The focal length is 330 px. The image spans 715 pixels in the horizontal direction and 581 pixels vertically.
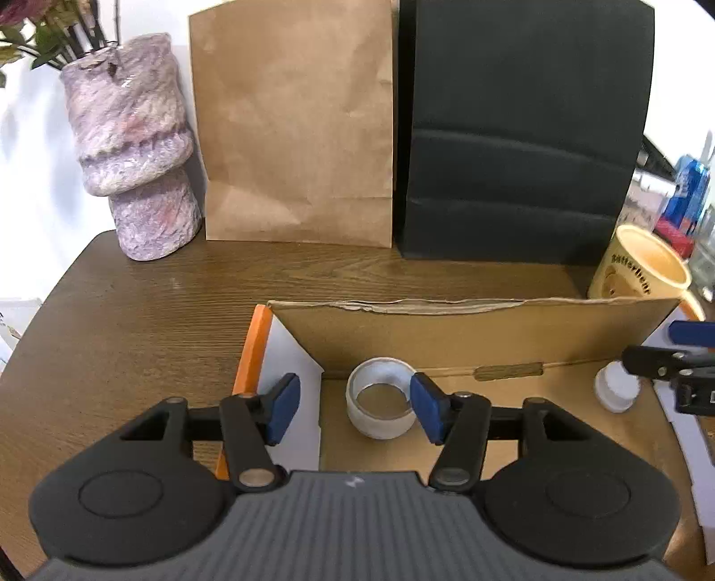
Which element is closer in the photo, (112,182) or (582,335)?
(582,335)

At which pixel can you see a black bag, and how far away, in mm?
[523,133], 244 mm

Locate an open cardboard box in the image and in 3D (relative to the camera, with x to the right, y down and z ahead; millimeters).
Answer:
(447, 333), at (55, 22, 194)

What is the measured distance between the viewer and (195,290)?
292 mm

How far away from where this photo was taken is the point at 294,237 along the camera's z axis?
13.43 inches

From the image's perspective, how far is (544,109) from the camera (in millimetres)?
226

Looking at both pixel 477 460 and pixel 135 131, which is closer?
pixel 477 460

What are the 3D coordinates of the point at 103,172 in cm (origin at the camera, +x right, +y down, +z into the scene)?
(-24.2, -12.0, 23.6)

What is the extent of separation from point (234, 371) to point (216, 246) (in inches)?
6.81

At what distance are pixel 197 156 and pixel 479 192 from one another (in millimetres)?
304

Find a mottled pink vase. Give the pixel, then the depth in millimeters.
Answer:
[134, 156], 243 millimeters

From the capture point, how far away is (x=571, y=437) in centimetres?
7.2

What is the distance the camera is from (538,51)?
19.2 cm

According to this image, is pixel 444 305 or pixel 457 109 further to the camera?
pixel 457 109

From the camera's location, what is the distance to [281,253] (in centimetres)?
33.3

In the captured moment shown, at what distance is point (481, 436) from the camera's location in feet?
0.250

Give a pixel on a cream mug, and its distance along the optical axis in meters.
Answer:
(639, 267), 0.208 meters

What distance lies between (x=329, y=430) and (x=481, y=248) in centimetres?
23.1

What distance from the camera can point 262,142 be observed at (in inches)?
11.55

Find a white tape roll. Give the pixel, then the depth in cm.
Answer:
(380, 423), 17.4 cm

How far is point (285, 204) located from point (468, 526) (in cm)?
32.4

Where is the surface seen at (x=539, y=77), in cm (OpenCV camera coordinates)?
(15.7, -18.8, 20.7)

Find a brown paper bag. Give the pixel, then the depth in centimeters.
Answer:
[295, 133], 28.4 centimeters
